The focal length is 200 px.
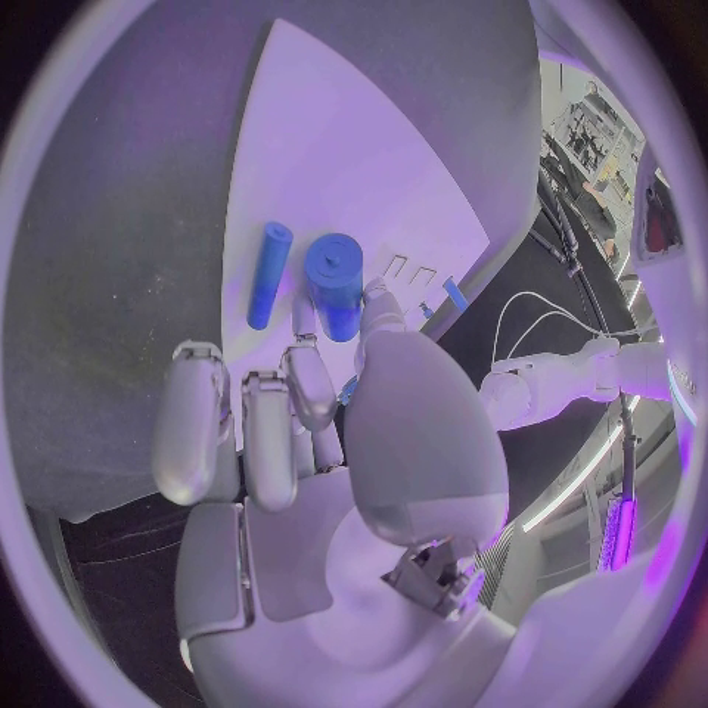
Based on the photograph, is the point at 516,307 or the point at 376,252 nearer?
the point at 376,252

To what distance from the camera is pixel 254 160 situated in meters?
0.059

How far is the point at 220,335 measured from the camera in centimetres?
11.8

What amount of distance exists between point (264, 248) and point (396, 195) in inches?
3.49

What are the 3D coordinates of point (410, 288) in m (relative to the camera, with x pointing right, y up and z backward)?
(0.062, 0.049, -0.182)

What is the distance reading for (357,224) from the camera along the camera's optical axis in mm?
116

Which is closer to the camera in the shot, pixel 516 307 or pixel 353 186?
pixel 353 186

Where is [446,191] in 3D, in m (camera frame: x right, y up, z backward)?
(0.083, 0.107, -0.132)

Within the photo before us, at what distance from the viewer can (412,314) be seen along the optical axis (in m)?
0.279

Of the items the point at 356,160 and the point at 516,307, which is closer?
the point at 356,160

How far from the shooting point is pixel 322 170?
0.256ft

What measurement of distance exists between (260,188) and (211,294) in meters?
0.055

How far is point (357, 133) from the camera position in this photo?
7.2 centimetres

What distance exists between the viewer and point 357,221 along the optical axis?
0.114 m

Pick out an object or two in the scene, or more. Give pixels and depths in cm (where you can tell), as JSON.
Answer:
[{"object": "blue peg", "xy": [270, 272], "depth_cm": 8.6}, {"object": "blue cylinder", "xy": [335, 282]}]

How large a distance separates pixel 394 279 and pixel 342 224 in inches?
2.68

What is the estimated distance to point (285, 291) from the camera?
12.2cm

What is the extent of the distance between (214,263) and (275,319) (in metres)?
0.056
